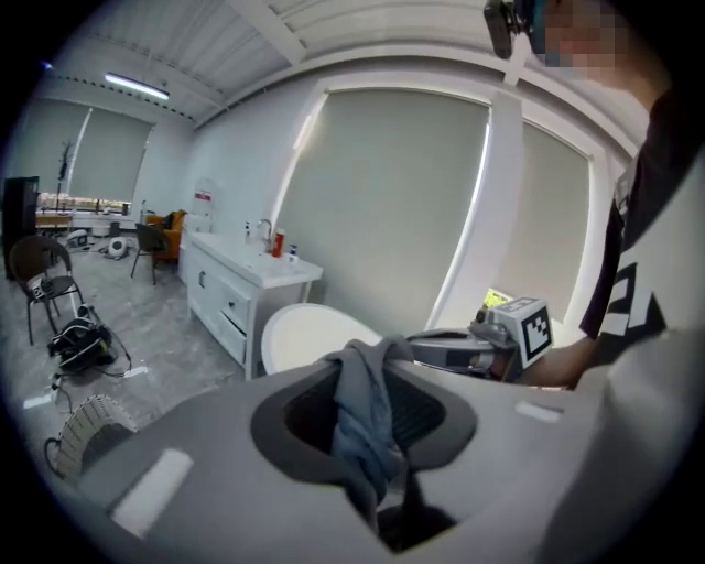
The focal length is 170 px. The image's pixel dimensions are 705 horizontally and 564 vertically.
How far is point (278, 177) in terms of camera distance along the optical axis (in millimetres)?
1277

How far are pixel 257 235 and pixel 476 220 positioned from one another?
5.311ft

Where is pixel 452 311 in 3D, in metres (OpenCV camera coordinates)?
(0.540, 0.172, 0.854)

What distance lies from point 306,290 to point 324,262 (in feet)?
0.919

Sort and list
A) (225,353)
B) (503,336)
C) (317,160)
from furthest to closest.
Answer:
(317,160) > (225,353) > (503,336)

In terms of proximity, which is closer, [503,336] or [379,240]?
[503,336]

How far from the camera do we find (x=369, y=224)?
1.130 m

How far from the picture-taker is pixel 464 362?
0.158m

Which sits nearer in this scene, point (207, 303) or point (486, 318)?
point (486, 318)

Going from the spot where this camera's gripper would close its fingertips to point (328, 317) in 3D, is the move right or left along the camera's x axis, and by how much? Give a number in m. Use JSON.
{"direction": "left", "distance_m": 0.168}

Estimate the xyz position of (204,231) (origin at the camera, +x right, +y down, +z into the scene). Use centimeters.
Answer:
(-184.0, -59.3, 154.5)

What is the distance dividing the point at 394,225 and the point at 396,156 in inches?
20.66

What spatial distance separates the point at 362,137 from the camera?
3.548ft

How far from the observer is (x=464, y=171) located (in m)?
0.873

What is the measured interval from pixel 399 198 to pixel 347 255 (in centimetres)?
53.9

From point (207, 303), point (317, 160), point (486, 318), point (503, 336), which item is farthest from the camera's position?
point (317, 160)

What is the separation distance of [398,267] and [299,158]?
1351 mm

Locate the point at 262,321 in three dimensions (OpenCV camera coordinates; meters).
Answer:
(-0.494, 0.213, 0.792)

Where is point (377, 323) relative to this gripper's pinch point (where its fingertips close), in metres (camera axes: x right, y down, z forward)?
(0.142, 0.253, 1.056)

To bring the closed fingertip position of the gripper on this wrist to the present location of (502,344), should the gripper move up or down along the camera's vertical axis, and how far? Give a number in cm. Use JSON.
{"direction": "down", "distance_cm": 2.2}

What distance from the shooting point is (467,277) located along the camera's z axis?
81.3 cm

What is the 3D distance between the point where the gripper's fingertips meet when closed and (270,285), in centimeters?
73.4

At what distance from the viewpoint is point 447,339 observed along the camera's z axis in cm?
19.6

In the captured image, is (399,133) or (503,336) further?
(399,133)

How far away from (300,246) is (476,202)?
52.66 inches

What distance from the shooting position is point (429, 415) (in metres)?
0.059

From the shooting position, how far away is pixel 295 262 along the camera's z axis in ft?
3.139
